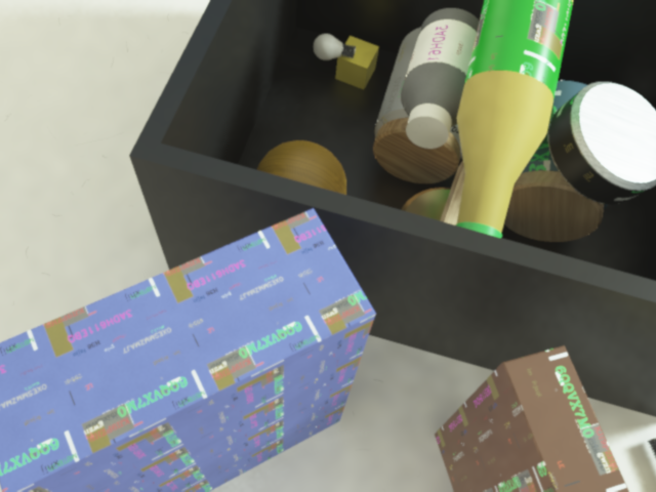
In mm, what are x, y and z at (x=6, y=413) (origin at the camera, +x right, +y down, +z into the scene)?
(-128, 67, 274)

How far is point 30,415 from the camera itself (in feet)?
0.901

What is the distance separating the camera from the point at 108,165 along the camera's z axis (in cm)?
58.3

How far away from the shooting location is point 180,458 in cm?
34.9

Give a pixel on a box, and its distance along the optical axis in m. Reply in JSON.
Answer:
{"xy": [178, 371], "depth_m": 0.286}

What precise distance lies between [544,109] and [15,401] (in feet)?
1.115

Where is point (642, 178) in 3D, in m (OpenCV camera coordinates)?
(0.216, -0.046, 0.457)

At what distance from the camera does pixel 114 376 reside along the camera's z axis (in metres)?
0.284

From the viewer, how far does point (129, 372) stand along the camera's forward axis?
0.285 m

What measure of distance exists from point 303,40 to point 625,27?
0.291 meters

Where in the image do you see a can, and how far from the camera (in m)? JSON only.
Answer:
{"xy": [609, 144], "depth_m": 0.458}

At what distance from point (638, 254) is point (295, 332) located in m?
0.393

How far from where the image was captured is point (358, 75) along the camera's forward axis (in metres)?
0.622

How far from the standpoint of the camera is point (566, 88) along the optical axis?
53.6 centimetres

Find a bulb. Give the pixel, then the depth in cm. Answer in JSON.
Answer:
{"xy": [332, 48], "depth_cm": 59.7}

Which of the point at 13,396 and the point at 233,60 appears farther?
the point at 233,60

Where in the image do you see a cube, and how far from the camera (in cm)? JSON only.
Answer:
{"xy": [358, 65], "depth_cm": 61.0}

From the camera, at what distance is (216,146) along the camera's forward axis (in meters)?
0.509

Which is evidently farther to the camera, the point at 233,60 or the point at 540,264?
the point at 233,60

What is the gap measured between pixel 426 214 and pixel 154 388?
12.08 inches

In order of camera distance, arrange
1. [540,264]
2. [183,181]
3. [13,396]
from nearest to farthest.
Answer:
[13,396] < [540,264] < [183,181]
